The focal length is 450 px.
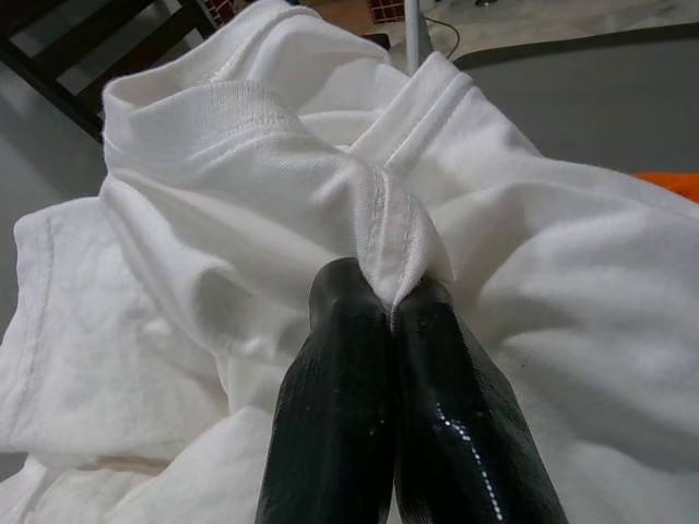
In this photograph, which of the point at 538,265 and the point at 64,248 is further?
the point at 64,248

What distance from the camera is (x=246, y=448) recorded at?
107 mm

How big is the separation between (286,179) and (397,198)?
2.6 centimetres

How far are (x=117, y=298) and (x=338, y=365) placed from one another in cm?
11.4

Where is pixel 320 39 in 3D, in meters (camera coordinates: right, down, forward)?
(-0.011, -0.077, 0.149)

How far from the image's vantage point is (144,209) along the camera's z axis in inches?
4.91

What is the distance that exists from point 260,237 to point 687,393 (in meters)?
0.096

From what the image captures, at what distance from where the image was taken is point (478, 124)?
128mm

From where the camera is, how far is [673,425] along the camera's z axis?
0.284 ft

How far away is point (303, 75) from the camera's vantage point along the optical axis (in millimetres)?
152

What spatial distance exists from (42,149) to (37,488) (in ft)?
2.827

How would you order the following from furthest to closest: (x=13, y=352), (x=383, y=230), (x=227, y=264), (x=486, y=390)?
(x=13, y=352)
(x=227, y=264)
(x=383, y=230)
(x=486, y=390)

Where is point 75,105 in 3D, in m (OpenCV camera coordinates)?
(-0.489, -0.283, 0.763)

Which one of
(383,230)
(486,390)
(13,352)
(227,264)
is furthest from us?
(13,352)

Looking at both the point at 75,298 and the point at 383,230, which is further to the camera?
the point at 75,298

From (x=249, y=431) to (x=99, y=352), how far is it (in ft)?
0.234

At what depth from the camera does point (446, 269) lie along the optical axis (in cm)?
8.8

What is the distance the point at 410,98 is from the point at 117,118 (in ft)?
0.283

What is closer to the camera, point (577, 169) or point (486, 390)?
point (486, 390)

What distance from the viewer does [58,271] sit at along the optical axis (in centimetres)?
16.0

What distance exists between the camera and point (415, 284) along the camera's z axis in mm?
80

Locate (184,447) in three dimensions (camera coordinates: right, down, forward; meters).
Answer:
(-0.052, 0.056, 0.134)

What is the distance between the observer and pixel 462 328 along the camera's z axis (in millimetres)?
72
